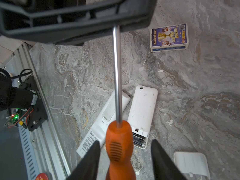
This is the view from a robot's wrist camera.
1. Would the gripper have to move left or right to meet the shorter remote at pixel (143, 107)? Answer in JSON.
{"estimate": "right"}
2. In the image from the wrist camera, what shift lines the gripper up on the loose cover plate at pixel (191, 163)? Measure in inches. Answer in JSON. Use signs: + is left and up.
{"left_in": -5.2, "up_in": -4.7}
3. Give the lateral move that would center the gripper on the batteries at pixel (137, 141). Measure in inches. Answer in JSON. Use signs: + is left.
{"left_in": -1.2}
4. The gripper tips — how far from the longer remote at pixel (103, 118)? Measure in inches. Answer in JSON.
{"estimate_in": 6.5}
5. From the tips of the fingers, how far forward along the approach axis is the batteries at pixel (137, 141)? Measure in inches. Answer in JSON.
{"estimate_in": 3.5}
